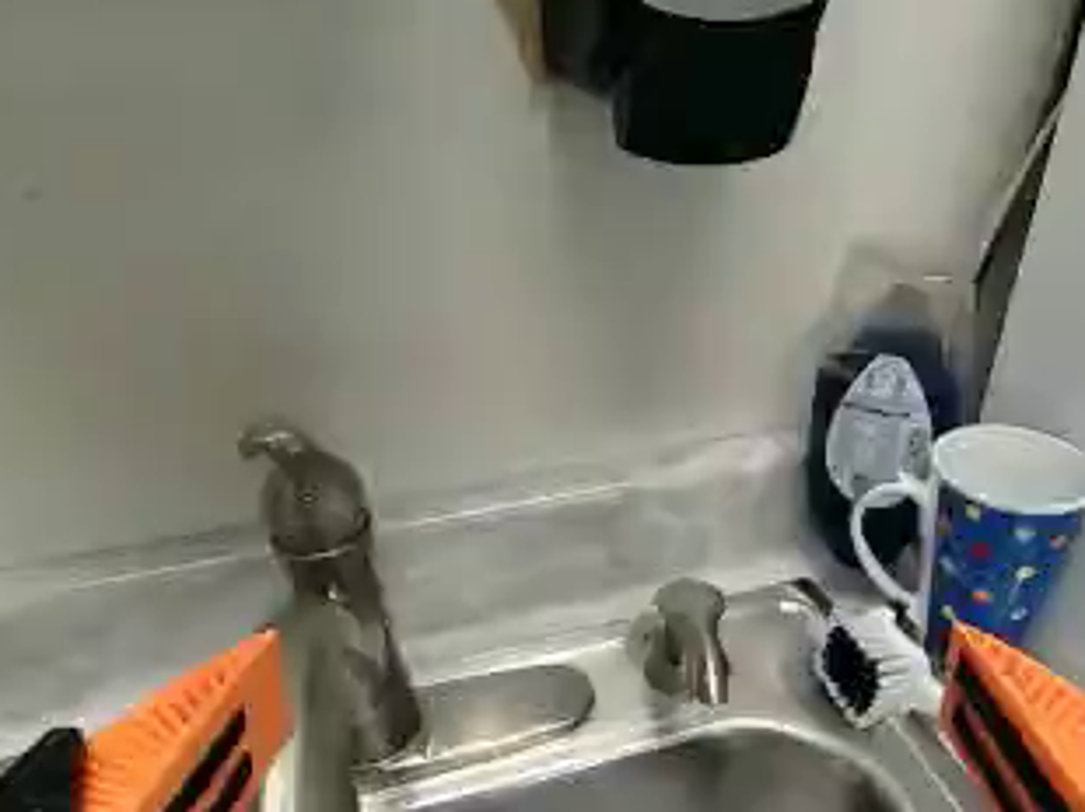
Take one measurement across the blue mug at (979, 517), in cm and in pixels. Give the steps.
Physical span ≈ 10.5 cm
Edge pixels: (932, 457), (1044, 600)
Span in the image = √((1044 − 932)² + (600 − 457)²) = 182 px
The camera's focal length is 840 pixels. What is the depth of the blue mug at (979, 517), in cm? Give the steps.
Depth = focal length × physical span / span in the image = 840 × 10.5 / 182 = 48.5 cm
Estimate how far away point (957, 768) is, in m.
0.47
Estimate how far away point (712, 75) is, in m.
0.35
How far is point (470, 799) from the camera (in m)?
0.46
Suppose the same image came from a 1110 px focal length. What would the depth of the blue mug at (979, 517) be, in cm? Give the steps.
Depth = focal length × physical span / span in the image = 1110 × 10.5 / 182 = 64.0 cm
